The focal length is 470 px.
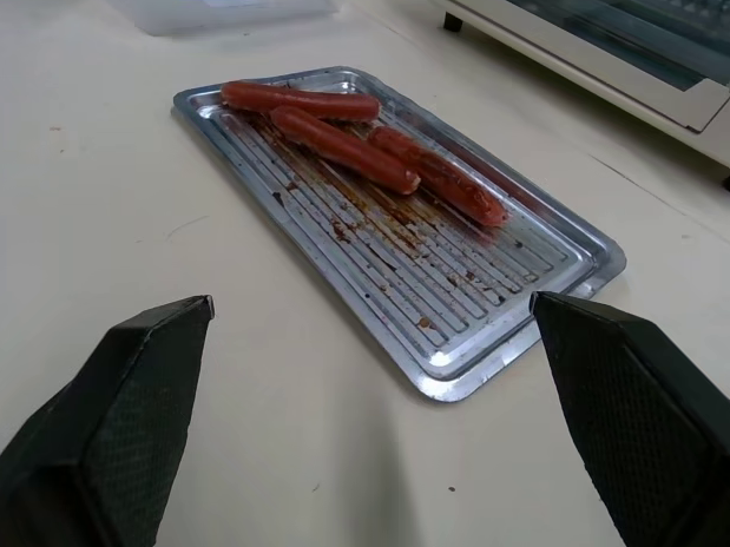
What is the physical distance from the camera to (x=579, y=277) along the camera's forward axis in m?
0.23

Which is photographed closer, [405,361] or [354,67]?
[405,361]

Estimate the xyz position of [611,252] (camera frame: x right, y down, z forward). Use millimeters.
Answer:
(127, -11, 242)

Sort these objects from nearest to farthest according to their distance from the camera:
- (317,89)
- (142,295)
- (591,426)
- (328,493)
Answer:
(591,426) < (328,493) < (142,295) < (317,89)

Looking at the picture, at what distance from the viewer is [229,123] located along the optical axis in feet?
0.87

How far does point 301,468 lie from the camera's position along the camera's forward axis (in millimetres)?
144

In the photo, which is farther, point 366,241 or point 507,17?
point 507,17

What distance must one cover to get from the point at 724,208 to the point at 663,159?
55mm

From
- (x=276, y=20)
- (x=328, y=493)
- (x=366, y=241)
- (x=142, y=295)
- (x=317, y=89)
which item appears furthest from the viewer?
(x=276, y=20)

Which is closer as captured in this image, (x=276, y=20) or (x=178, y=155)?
(x=178, y=155)

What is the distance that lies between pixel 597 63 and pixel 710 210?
0.427 feet

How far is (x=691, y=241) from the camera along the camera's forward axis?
10.64 inches

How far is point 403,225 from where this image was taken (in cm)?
23.7

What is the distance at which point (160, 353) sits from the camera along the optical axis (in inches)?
2.95

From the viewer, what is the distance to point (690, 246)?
26.6cm

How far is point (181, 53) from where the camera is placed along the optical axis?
1.043ft

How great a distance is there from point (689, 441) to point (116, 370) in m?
0.08

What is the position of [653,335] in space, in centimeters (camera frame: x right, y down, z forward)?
(4.5, 1.0, 7.3)

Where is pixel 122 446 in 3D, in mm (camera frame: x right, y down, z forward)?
(-32, 23, 61)

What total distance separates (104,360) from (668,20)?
0.40 meters

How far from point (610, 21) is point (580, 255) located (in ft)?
0.70

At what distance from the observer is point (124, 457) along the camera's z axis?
0.201 ft

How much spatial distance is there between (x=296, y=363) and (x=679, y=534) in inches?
5.04
